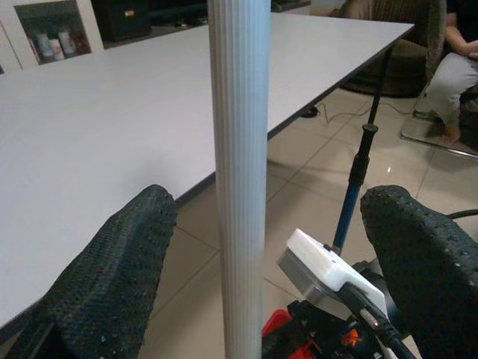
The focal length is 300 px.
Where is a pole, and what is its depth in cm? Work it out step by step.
Location: (239, 149)
Edge pixels: (216, 179), (266, 179)
Size in pixels = 266 − 216 = 50 px
Physical size ≈ 1.6 cm
Depth = focal length × physical size / size in pixels = 300 × 1.6 / 50 = 9.6 cm
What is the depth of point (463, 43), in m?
1.286
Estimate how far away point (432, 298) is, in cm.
6.8
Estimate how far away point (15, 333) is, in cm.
24.2
